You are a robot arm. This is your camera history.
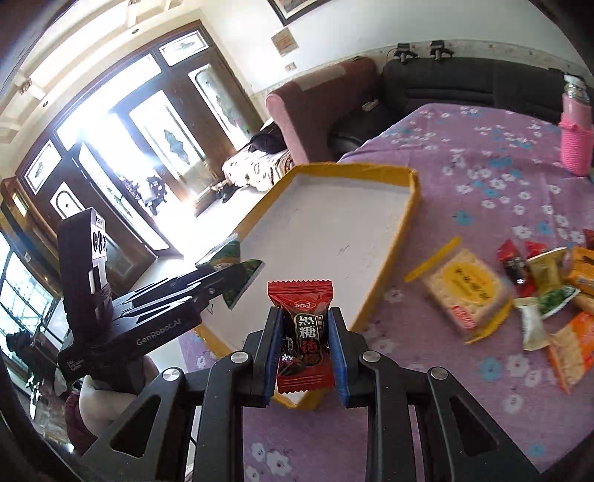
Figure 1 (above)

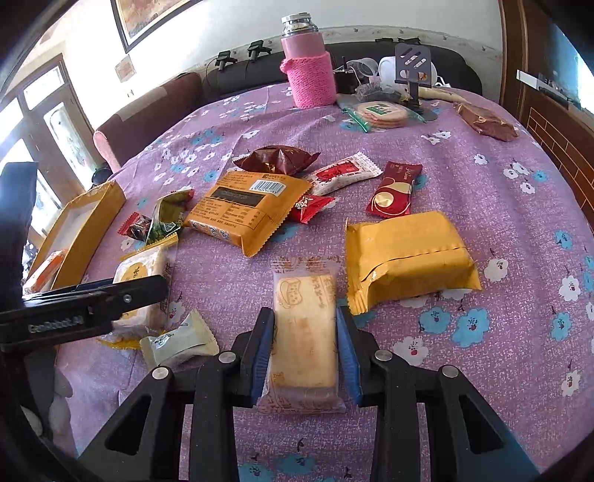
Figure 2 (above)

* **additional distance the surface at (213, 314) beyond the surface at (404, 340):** 3.3 cm
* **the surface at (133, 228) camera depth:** 20.8 cm
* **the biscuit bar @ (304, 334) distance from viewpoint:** 11.3 cm
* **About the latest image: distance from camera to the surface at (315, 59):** 26.3 cm
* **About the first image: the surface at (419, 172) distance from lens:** 33.0 cm
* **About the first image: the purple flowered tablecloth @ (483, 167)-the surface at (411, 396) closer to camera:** The surface at (411, 396)
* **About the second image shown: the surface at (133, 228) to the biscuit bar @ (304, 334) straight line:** 22.9 cm
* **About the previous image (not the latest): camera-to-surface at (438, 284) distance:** 18.7 cm
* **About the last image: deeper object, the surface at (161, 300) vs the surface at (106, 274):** The surface at (106, 274)
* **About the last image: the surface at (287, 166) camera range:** 19.4 cm
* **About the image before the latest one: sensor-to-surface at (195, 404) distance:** 6.2 cm
